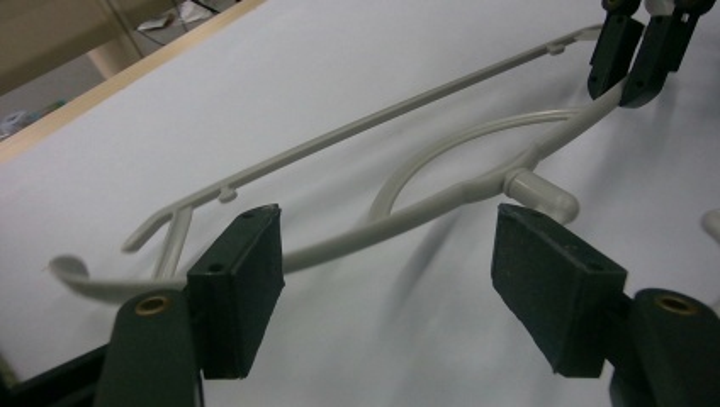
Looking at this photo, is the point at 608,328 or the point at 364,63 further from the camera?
the point at 364,63

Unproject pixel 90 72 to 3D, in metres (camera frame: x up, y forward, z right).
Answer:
(0.701, 1.941, -1.432)

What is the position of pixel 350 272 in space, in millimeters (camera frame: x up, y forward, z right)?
(-39, 208, -5)

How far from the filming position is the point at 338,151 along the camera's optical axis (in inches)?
10.85

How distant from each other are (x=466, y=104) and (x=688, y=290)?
18.4cm

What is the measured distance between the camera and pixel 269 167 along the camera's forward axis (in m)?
0.266

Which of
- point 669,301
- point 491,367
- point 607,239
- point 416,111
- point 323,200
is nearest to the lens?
point 669,301

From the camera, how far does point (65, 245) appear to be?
0.820 feet

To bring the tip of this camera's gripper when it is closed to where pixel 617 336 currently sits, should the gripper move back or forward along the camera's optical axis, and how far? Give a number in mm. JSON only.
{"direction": "back", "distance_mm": 47}

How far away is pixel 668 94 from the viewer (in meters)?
0.271

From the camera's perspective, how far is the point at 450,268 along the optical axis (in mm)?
201

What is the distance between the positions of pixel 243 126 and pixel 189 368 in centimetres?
28.6

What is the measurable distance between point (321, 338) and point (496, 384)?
8.3cm

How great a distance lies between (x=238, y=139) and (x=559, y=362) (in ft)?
0.919

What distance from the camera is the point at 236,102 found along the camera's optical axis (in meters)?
0.339

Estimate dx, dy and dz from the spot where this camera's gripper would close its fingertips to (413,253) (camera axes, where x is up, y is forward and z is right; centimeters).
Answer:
(-2.1, 9.7, 2.1)

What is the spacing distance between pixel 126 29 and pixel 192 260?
1650 millimetres

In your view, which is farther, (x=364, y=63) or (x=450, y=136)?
(x=364, y=63)

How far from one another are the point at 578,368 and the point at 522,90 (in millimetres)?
269

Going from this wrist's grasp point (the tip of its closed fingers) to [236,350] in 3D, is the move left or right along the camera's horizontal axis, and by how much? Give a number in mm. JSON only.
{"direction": "left", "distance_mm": 34}

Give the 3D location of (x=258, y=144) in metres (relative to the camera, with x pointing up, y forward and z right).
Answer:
(0.047, 0.294, -0.081)

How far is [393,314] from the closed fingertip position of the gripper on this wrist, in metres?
0.090

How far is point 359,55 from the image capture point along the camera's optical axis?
1.201 feet

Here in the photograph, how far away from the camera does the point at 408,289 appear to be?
0.196 metres

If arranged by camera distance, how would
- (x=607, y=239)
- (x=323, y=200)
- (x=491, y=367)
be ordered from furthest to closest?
1. (x=323, y=200)
2. (x=607, y=239)
3. (x=491, y=367)

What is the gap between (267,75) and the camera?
364 millimetres

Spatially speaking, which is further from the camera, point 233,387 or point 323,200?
point 323,200
